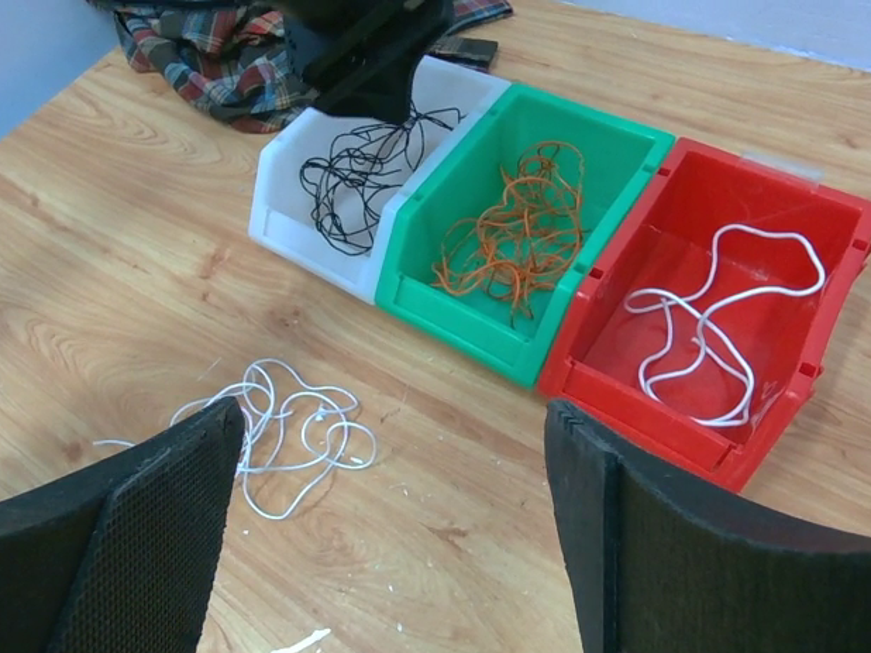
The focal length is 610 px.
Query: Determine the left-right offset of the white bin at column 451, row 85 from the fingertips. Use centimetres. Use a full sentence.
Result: The lateral shift required before the jaws line up with the white bin at column 451, row 85 is 2.9 centimetres right.
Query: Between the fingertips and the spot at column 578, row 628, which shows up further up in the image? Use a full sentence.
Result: The fingertips are further up in the image.
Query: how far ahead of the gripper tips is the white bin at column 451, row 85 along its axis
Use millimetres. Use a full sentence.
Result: Along the tool axis, the white bin at column 451, row 85 sits beyond the tool tip by 349 millimetres.
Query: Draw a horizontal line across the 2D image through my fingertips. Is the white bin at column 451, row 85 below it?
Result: No.
